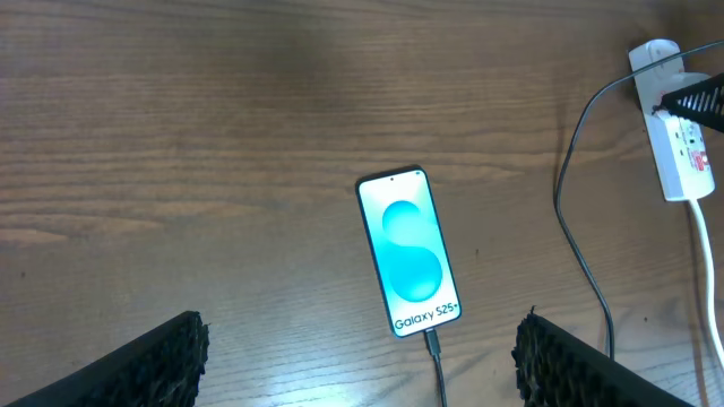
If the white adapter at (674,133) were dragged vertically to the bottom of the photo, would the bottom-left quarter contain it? No
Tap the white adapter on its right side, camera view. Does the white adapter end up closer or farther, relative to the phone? Closer
